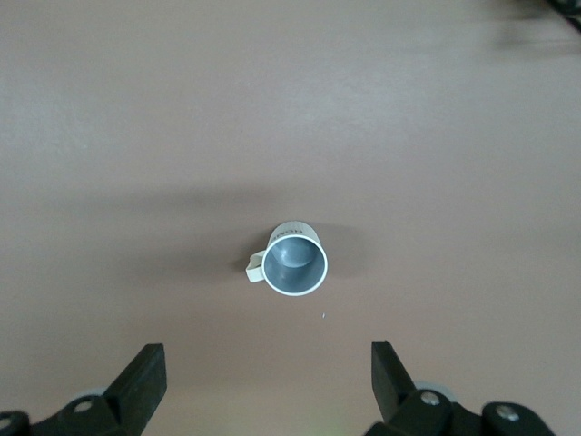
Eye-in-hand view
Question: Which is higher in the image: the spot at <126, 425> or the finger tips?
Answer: the finger tips

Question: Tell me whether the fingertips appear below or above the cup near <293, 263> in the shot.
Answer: below

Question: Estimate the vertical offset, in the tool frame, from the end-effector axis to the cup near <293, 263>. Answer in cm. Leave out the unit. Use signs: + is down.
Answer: 5.2

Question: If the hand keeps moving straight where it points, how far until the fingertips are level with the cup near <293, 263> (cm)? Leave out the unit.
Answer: 37.5

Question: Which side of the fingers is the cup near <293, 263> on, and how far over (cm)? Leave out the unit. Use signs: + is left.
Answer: -1.6

